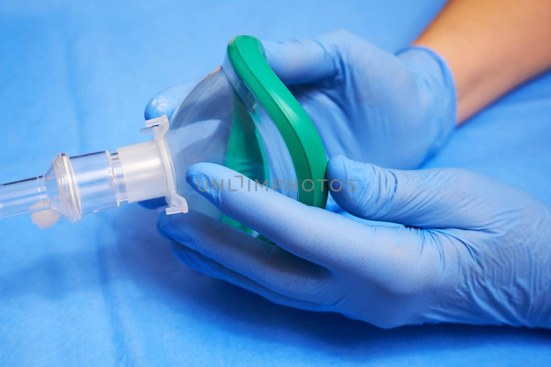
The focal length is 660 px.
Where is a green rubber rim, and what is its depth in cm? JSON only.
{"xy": [283, 118], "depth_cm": 31.9}
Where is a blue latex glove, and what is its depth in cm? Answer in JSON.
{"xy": [361, 97], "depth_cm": 42.9}
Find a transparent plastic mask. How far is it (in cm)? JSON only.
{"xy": [227, 139], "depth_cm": 35.7}
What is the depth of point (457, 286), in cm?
36.6
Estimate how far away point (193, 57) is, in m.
0.524
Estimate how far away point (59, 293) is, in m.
0.392
